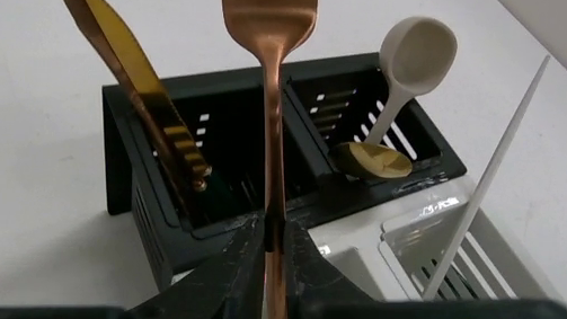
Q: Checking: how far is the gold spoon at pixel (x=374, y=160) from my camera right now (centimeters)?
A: Approx. 21.5 cm.
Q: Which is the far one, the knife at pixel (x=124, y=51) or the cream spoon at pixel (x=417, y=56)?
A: The cream spoon.
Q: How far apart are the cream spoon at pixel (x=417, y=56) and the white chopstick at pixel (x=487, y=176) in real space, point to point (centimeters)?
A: Approx. 8.4 cm.
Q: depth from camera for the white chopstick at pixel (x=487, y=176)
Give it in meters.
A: Approx. 0.254 m.
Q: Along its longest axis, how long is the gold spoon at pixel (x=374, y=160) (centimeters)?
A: Approx. 3.7 cm.
